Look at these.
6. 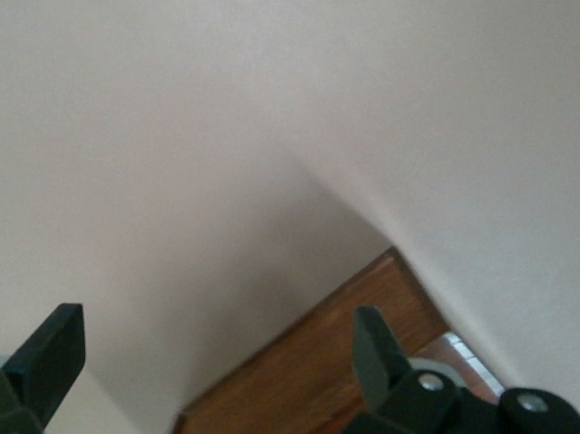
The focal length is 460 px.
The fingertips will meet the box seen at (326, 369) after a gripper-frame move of 0.080 m right, 0.147 m down and 0.225 m forward.
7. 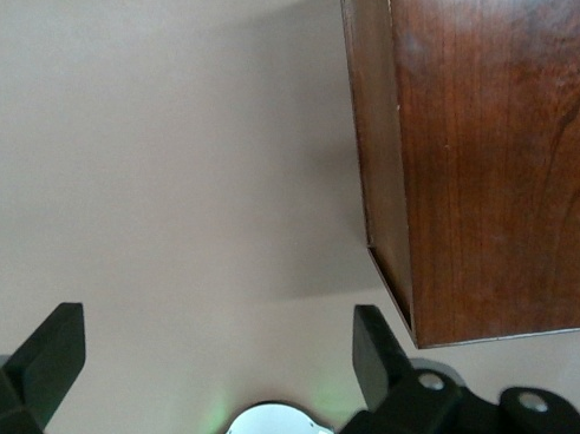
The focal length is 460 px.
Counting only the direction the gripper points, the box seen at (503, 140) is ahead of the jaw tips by 0.215 m.
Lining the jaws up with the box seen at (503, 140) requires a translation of 0.220 m right and 0.057 m up.
